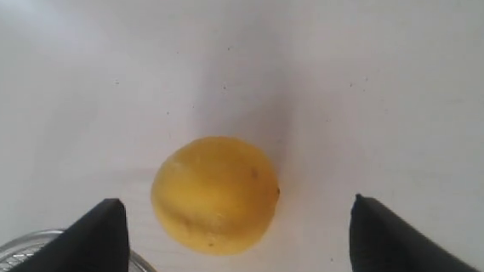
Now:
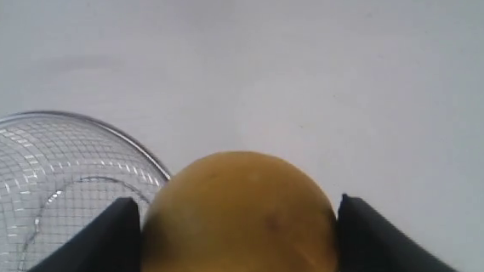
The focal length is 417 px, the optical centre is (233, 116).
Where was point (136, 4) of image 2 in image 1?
[206, 114]
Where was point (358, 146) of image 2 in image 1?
out of view
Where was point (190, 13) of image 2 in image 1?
[265, 127]
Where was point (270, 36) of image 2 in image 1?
[364, 163]
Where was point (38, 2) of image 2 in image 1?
[111, 108]
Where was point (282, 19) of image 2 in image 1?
[383, 144]
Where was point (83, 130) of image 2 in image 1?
hidden
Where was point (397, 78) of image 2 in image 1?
out of view
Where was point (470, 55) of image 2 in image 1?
out of view
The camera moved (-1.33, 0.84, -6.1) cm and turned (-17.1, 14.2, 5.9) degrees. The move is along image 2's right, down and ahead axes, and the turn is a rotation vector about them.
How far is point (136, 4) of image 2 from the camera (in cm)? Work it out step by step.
In image 1: (206, 114)
Lens distortion: small
With the camera's turn undone = (206, 114) rotated by (17.1, -14.2, -5.9) degrees = (87, -9)
Disparity in x = 87 − 136 = -49 px
Pixels from centre = 87 − 233 = -146 px
Depth = (focal length × move right − pixels from centre × move ahead) / disparity = (417 × (-1.33) − (-146) × (-6.1)) / (-49) = (-554.61 − 890.6) / (-49) = -1445.21 / (-49) = 29.5 cm
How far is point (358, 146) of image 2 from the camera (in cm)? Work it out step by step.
In image 1: out of view, so can't triangulate
Depth ≈ 26.5 cm
